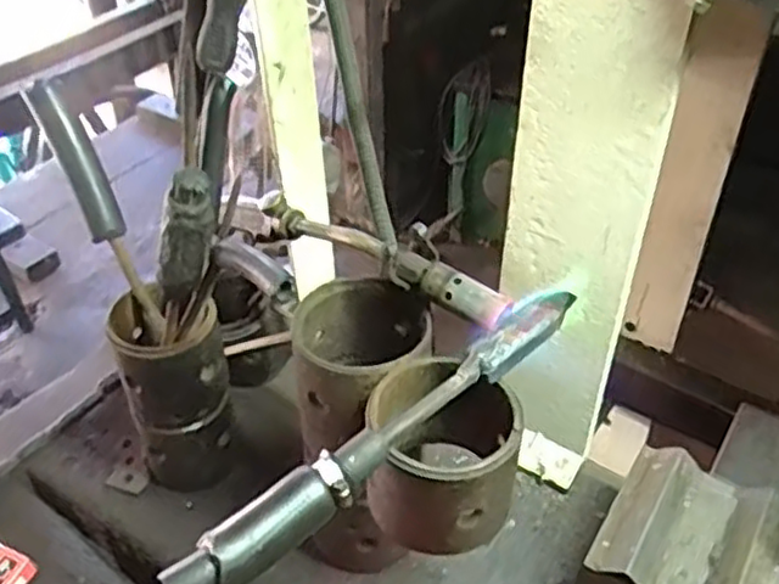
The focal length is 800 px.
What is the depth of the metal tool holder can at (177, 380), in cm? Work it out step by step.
Edge pixels: (132, 294), (171, 489)
Actual size ≈ 16.3 cm
Size in the image = √((171 - 132)² + (489 - 294)²) = 199 px
Depth = focal length · actual size / size in the image = 800 · 16.3 / 199 = 65.5 cm
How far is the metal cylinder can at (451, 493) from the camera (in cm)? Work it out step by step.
Edge pixels: (443, 356), (443, 555)
Actual size ≈ 11.7 cm
Size in the image = 555 - 356 = 199 px
Depth = focal length · actual size / size in the image = 800 · 11.7 / 199 = 47.0 cm
